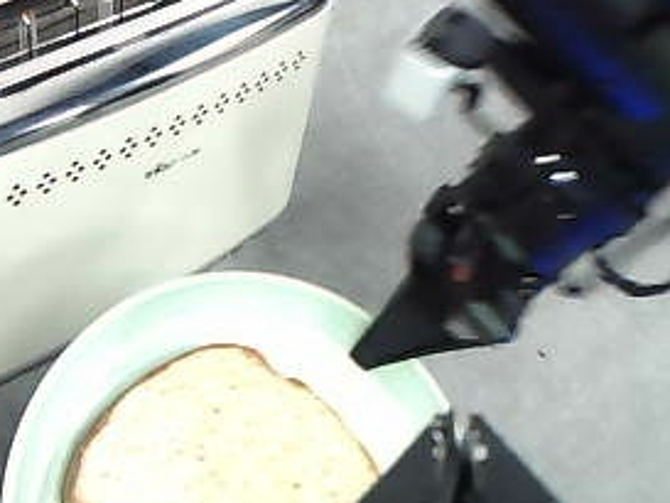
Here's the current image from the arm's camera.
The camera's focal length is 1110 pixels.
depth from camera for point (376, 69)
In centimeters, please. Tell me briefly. Point (376, 69) sits about 79.4 cm away.
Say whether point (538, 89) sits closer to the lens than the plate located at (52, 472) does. Yes.
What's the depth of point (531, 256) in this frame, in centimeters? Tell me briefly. 44.6 cm or so.
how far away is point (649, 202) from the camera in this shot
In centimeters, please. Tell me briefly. Close to 42.4 cm.
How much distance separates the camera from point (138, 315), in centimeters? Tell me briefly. About 55.6 cm.
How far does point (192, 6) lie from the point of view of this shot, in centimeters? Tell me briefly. Its depth is about 51.1 cm.
